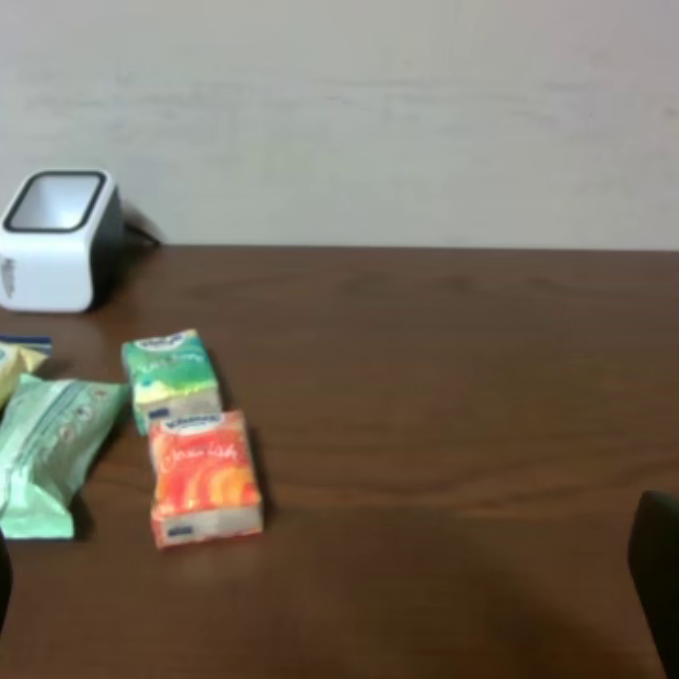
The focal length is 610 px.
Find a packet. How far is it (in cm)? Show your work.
Position in the image: (206, 508)
Edge pixels: (157, 485), (252, 469)
Span in the image = sqrt((252 - 157)**2 + (485 - 469)**2) = 96 px
True span ~ 4.7 cm
Distance = focal length * true span / span in the image = 610 * 4.7 / 96 = 29.9 cm
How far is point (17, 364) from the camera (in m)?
0.391
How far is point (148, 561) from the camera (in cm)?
29.3
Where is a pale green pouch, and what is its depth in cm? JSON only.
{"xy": [21, 483], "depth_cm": 29.1}
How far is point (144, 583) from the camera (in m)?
0.282
